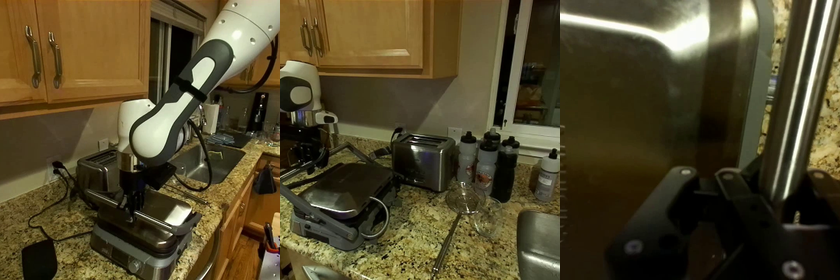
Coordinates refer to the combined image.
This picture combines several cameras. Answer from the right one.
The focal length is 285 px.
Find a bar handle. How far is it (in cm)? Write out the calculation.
Location: (802, 89)
Edge pixels: (775, 99), (820, 108)
Apparent size = √((820 - 775)² + (108 - 99)²) = 46 px
Real size ≈ 1.8 cm
Distance from the camera = focal length · real size / apparent size = 285 · 1.8 / 46 = 11.2 cm
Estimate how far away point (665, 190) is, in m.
0.11
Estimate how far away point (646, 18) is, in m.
0.15
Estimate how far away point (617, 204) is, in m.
0.18
